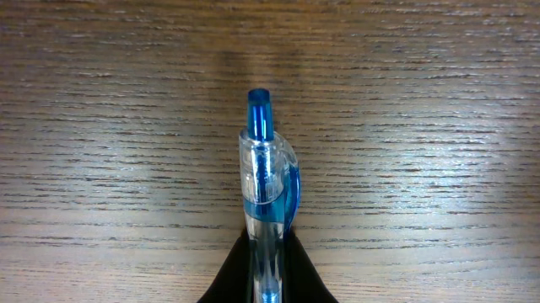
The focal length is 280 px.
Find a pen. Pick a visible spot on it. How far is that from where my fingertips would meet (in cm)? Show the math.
Where the fingertips would meet: pixel (268, 248), depth ≈ 9.5 cm
Pen: pixel (268, 163), depth ≈ 7.3 cm
Forward = object depth - fingertip depth = 7.3 - 9.5 = -2.2 cm
Right of the fingertips ≈ 0.0 cm
Down from the fingertips ≈ -3.1 cm
Total distance = √(forward² + right² + down²) = √((-2.2)² + 0.0² + (-3.1)²) = 3.8 cm
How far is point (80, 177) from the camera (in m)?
0.084
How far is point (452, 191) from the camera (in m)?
0.085
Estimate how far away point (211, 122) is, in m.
0.073
